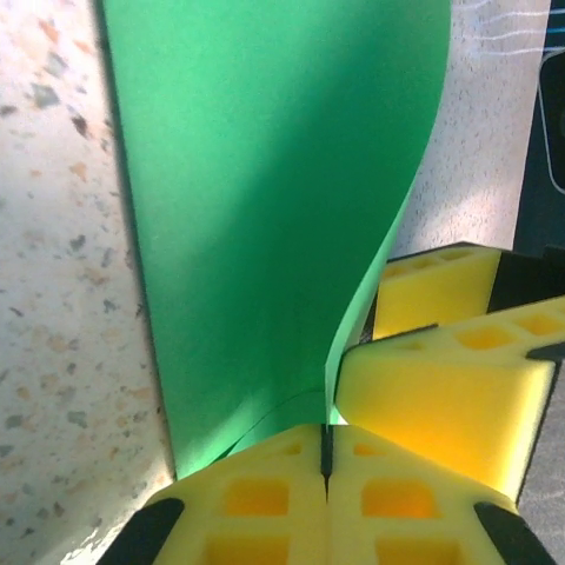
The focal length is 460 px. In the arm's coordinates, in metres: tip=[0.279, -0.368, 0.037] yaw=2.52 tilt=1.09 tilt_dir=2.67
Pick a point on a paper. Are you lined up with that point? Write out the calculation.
Paper: pixel (263, 177)
Going straight down, the gripper lands at: (240, 418)
Offset right in the picture: about 0.007 m
Offset up in the picture: about 0.053 m
Picture right, in the arm's axes = (cos(yaw), sin(yaw)) = (cos(2.52), sin(2.52)) = (-0.813, 0.582)
Picture up, in the arm's axes = (-sin(yaw), cos(yaw)) = (-0.582, -0.813)
Move = offset right * picture right + offset up * picture up = 0.007 * (-0.813, 0.582) + 0.053 * (-0.582, -0.813) = (-0.037, -0.039) m
Target = tip + move = (0.279, -0.368) + (-0.037, -0.039) = (0.242, -0.407) m
Length of the move = sqrt((-0.037)^2 + (-0.039)^2) = 0.054 m
Lined up (within 0.02 m)? 0.054 >= 0.02, so no
